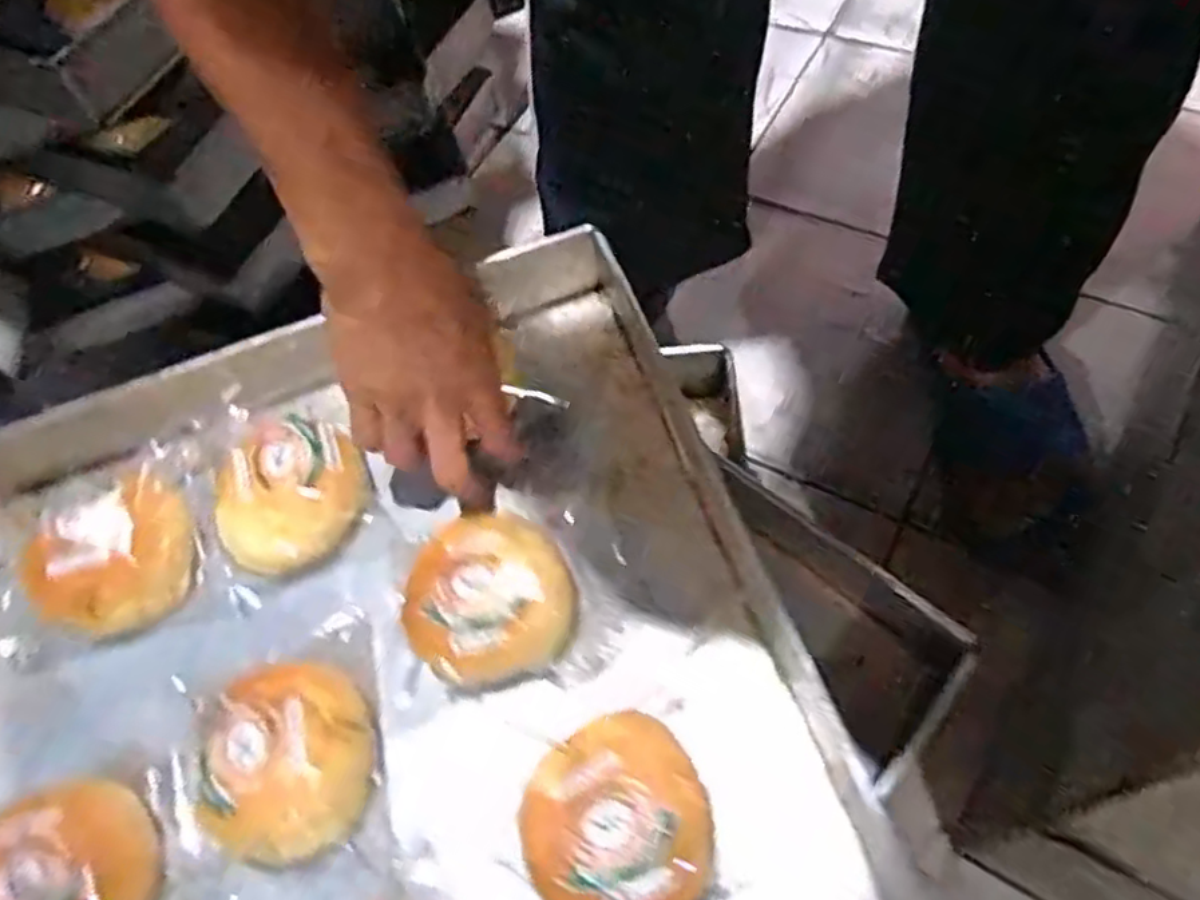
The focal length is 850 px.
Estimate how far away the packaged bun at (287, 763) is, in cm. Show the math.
Edges: (285, 660), (285, 868)
Real span ≈ 10.6 cm
Span in pixels = 868 - 660 = 208 px
Distance = focal length * real span / span in pixels = 850 * 10.6 / 208 = 43.3 cm
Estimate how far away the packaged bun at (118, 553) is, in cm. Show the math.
Edges: (28, 602), (192, 516)
Real span ≈ 11.1 cm
Span in pixels = sqrt((192 - 28)^2 + (602 - 516)^2) = 185 px
Distance = focal length * real span / span in pixels = 850 * 11.1 / 185 = 51.0 cm
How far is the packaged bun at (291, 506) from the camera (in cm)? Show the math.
Edges: (289, 414), (289, 577)
Real span ≈ 9.9 cm
Span in pixels = 577 - 414 = 163 px
Distance = focal length * real span / span in pixels = 850 * 9.9 / 163 = 51.6 cm
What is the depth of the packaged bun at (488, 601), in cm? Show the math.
Edges: (486, 512), (486, 690)
Real span ≈ 9.7 cm
Span in pixels = 690 - 512 = 178 px
Distance = focal length * real span / span in pixels = 850 * 9.7 / 178 = 46.3 cm
